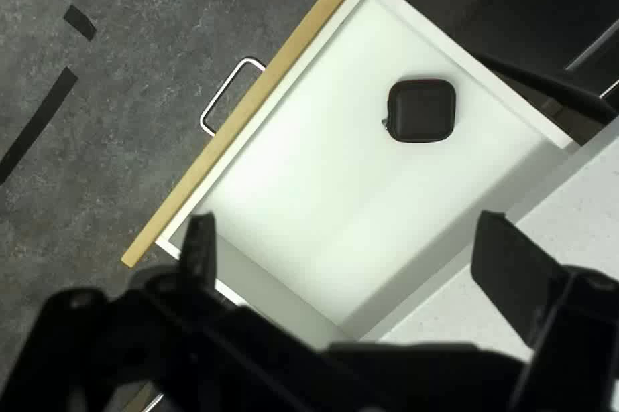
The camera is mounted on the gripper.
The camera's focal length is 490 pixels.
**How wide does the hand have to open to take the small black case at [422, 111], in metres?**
It's about 0.074m across.

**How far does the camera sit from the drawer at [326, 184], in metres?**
Roughly 0.633m.

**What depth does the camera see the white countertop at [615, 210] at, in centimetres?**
Depth: 45.1cm.

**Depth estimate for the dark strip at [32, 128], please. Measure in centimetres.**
About 149.4cm.

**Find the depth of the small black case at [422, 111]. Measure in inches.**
22.1in.

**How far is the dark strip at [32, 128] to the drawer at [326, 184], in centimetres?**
It comes to 115.6cm.

